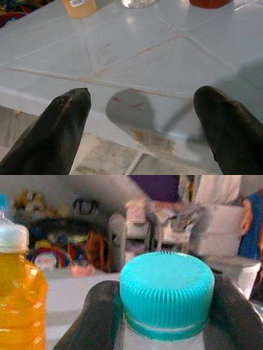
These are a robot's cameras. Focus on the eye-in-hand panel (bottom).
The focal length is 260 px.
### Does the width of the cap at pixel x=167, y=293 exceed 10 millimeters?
Yes

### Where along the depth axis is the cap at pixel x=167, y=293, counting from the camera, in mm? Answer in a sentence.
The depth of the cap at pixel x=167, y=293 is 74 millimeters.

